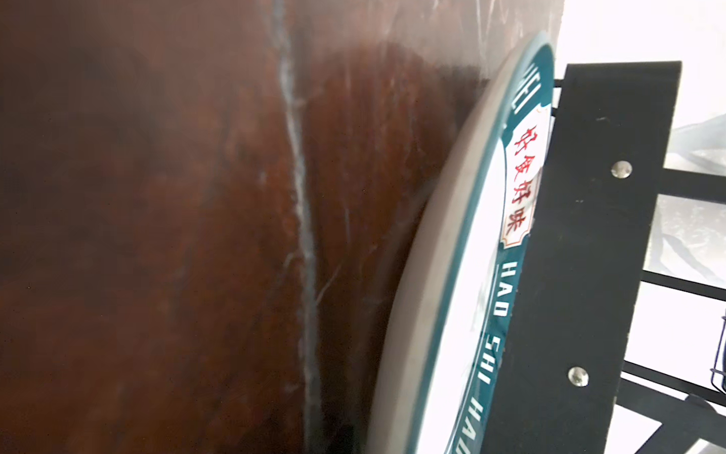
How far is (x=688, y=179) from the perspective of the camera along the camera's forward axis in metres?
0.15

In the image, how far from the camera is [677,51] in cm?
33.4

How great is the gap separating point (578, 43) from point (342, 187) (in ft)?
1.36

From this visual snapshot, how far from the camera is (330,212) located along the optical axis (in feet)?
0.22

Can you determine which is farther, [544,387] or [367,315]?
[544,387]

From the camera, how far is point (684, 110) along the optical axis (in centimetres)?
35.3

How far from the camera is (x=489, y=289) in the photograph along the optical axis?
17.3 cm

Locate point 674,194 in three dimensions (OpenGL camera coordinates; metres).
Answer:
(0.146, 0.014, -0.156)

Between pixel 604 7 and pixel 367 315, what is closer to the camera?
pixel 367 315

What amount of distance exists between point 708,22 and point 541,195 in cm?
30.6

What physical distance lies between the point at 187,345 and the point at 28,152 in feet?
0.09

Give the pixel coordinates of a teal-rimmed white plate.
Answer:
[463, 292]

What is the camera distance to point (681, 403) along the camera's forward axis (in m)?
0.14

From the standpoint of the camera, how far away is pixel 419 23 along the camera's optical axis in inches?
3.41

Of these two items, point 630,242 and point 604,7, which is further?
point 604,7

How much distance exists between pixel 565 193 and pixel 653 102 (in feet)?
0.18

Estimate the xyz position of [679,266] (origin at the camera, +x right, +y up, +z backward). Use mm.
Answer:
(422, -50, -437)

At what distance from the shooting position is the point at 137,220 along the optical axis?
0.128 feet
